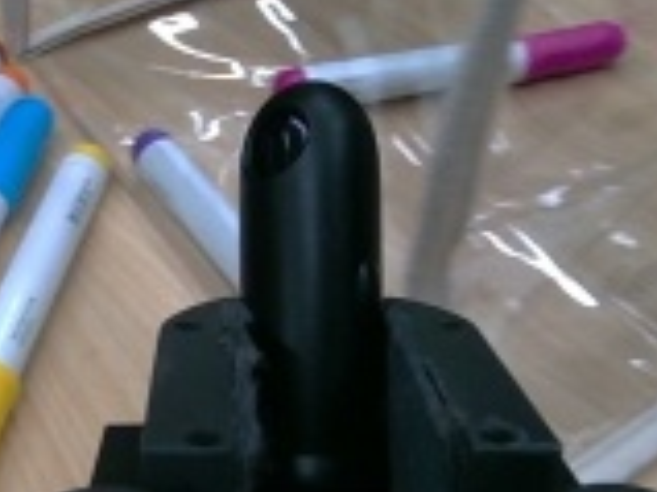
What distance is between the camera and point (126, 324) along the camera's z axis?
0.799ft

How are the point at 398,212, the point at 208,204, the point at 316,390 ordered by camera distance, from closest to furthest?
the point at 316,390
the point at 208,204
the point at 398,212

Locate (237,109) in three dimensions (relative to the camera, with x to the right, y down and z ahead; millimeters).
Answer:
(-32, -47, 313)

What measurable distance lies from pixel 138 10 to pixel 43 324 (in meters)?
0.15

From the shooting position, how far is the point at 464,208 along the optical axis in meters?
0.13

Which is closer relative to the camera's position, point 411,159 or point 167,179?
point 167,179

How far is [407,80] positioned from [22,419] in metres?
0.17

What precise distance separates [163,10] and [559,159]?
0.16 meters

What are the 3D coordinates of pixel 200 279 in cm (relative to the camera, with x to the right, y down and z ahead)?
(-3.7, 1.0, 25.7)

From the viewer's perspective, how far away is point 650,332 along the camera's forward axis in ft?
0.85

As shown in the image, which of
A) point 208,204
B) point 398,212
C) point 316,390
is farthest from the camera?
point 398,212

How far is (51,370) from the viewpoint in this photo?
231mm

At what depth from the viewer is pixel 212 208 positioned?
10.19 inches

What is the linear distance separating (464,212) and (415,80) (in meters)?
0.19

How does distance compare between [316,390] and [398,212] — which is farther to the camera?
[398,212]

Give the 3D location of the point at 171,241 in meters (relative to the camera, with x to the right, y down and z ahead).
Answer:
(-0.047, -0.001, 0.267)

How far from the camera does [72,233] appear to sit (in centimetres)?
25.2

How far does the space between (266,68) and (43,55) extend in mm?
82

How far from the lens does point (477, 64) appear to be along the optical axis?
0.378 feet

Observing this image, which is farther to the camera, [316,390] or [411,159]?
[411,159]

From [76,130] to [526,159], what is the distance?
15.1 centimetres

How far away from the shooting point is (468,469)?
0.07 m

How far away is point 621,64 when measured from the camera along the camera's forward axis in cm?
35.4
